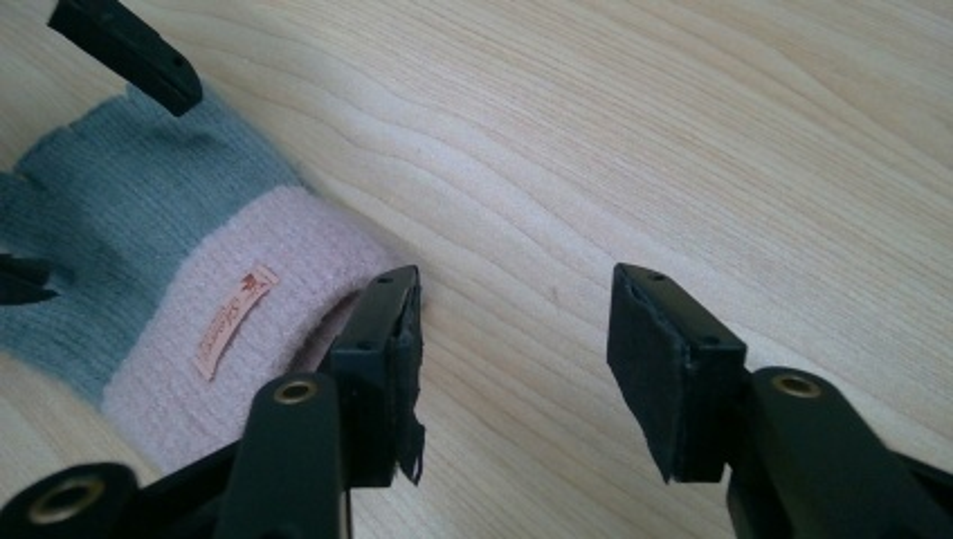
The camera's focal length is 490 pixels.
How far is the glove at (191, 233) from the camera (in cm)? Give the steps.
True size ≈ 10.2 cm
Endpoints: (62, 378), (269, 147)
Size in the image = √((269 - 62)² + (378 - 147)²) = 310 px
Distance from the camera = focal length · true size / size in the image = 490 · 10.2 / 310 = 16.1 cm
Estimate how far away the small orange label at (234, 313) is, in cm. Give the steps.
True size ≈ 3.2 cm
Endpoints: (198, 368), (266, 267)
Size in the image = √((266 - 198)² + (368 - 267)²) = 122 px
Distance from the camera = focal length · true size / size in the image = 490 · 3.2 / 122 = 12.9 cm
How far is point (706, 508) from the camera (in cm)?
13.9
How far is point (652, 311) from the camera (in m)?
0.08
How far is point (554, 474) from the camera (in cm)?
14.5
